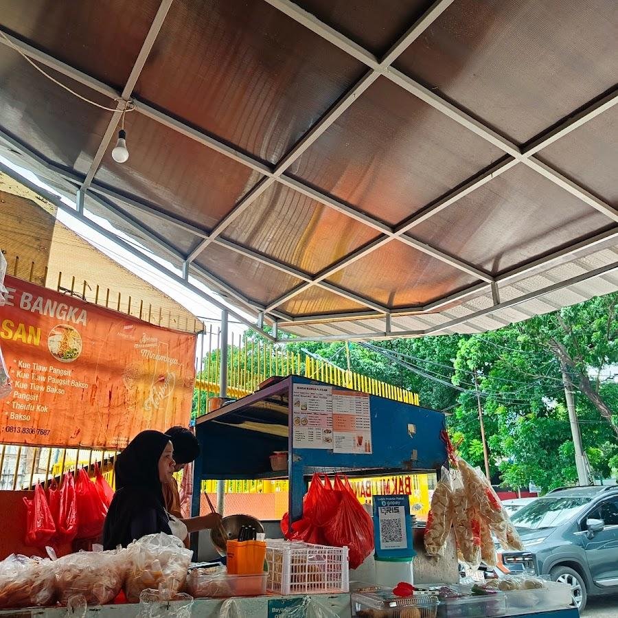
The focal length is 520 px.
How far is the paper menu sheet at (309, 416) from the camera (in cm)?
265.4
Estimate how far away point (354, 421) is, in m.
2.811
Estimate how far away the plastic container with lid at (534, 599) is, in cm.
253.5
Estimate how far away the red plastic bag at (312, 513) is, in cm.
254.9
